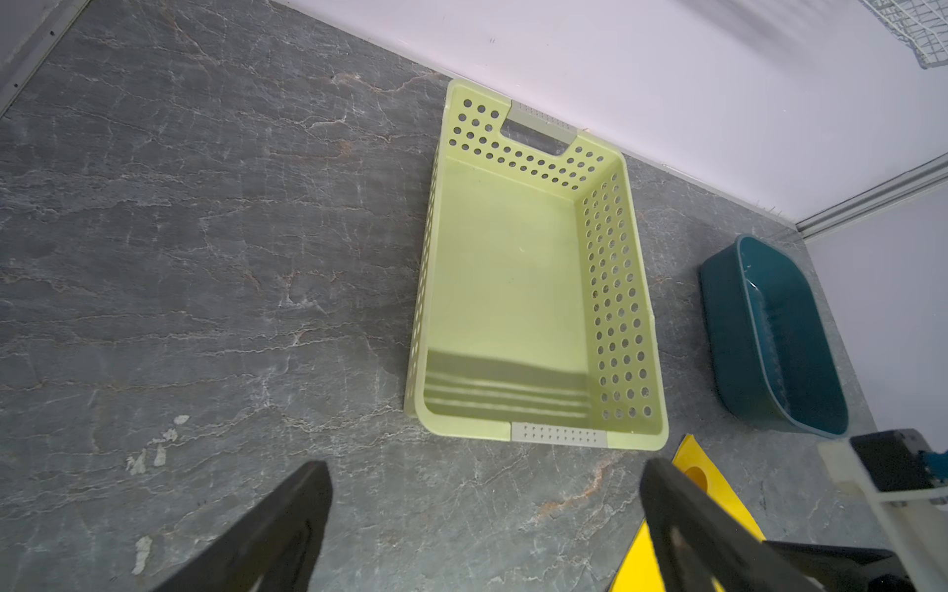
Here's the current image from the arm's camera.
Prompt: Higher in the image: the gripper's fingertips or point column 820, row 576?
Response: the gripper's fingertips

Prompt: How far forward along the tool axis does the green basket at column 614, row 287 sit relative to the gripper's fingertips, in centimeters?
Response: 25.0

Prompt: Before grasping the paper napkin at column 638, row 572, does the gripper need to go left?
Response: no

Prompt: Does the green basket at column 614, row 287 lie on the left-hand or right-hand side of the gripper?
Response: right

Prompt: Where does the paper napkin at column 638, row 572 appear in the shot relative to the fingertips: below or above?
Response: below

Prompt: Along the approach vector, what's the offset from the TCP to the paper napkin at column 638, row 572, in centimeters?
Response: 10.2

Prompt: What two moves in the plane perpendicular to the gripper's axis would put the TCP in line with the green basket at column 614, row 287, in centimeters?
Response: right: 14.5, down: 6.4

